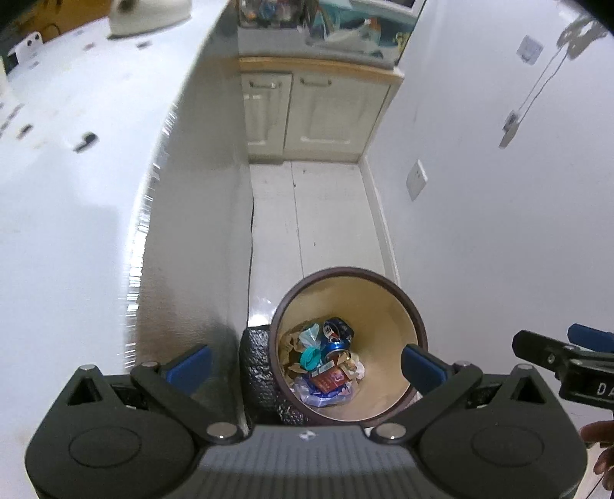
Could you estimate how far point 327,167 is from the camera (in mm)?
1187

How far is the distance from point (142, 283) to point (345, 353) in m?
0.461

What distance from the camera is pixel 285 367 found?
1.904ft

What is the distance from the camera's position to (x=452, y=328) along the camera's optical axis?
0.676 m

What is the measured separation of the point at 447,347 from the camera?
2.270 feet

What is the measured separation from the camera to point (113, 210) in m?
0.166

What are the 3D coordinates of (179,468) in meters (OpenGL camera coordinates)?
(-0.026, -0.038, -0.045)

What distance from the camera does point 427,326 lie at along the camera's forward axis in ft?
2.602

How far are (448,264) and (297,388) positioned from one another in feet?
1.603

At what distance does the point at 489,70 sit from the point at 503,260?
17.00 inches

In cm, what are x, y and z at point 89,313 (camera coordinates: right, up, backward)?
(-13.3, -2.1, -13.8)

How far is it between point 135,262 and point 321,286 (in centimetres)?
33.6

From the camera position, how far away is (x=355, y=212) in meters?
1.119

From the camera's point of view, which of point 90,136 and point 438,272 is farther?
point 438,272

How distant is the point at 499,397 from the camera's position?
0.065m

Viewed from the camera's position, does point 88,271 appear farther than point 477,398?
Yes
